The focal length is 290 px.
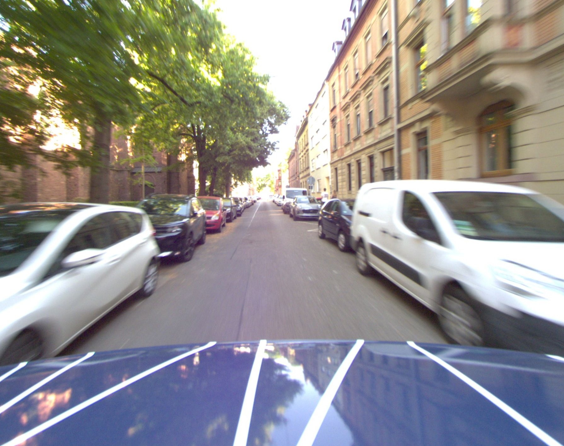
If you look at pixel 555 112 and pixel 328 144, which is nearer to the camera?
pixel 555 112

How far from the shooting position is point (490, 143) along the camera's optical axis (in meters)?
9.93

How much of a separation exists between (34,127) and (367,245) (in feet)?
40.5

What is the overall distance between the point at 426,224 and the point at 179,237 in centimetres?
513

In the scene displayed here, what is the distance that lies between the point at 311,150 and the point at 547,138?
102ft

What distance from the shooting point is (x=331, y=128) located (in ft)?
84.0

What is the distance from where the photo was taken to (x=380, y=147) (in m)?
15.4

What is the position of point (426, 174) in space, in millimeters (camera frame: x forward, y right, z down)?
(12335, 6009, -2072)

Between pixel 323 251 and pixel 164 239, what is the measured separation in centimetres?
472

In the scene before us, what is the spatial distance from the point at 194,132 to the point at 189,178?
21039 mm

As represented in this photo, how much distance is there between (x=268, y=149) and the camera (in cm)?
2796

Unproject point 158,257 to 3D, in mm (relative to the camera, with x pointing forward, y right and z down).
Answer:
(6206, -2714, 733)

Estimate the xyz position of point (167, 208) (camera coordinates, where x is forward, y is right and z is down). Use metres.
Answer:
(7.59, -3.12, -0.41)

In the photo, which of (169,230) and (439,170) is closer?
(169,230)

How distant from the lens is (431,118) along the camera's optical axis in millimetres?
10701

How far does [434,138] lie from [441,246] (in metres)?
9.07

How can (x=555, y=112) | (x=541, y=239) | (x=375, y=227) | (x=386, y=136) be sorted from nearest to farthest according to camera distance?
1. (x=541, y=239)
2. (x=375, y=227)
3. (x=555, y=112)
4. (x=386, y=136)

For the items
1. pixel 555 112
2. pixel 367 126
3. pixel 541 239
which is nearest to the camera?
pixel 541 239

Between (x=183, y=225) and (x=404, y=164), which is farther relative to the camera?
(x=404, y=164)

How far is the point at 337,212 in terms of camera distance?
9136mm

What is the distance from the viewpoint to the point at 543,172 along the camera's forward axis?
263 inches

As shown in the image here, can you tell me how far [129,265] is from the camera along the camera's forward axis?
12.7 feet

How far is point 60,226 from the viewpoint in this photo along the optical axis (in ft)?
10.0
